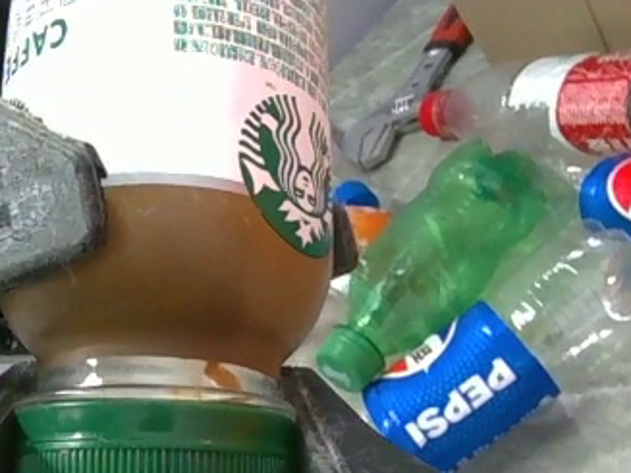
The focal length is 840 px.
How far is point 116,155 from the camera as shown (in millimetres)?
108

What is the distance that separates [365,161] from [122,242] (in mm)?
528

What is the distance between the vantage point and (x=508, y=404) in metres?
0.388

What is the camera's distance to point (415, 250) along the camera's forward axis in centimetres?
44.9

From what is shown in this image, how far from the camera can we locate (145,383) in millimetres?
106

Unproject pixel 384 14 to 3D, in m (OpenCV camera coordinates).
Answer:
(0.061, -0.209, 0.821)

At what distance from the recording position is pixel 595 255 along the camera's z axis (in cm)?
44.3

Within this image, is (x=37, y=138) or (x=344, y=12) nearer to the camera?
(x=37, y=138)

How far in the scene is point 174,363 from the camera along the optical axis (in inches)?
4.28

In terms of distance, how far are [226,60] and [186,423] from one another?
5.0 centimetres

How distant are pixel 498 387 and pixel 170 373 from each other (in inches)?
11.80

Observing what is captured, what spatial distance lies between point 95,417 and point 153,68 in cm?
4.7

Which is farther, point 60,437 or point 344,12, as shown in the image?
point 344,12

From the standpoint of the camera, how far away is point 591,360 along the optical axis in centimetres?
42.7

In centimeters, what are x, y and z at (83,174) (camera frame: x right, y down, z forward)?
(-2.8, -0.7, 9.7)

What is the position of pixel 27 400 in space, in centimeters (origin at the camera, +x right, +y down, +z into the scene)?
(-3.9, 2.2, 10.7)

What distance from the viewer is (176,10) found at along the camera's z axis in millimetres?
117

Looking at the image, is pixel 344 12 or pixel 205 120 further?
pixel 344 12

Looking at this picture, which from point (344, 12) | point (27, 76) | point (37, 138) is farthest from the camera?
point (344, 12)

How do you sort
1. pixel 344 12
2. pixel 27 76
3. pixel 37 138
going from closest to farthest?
pixel 37 138
pixel 27 76
pixel 344 12

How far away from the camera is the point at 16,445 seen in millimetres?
108

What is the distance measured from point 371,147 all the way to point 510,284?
20.8 cm

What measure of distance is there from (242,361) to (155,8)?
5.1 cm
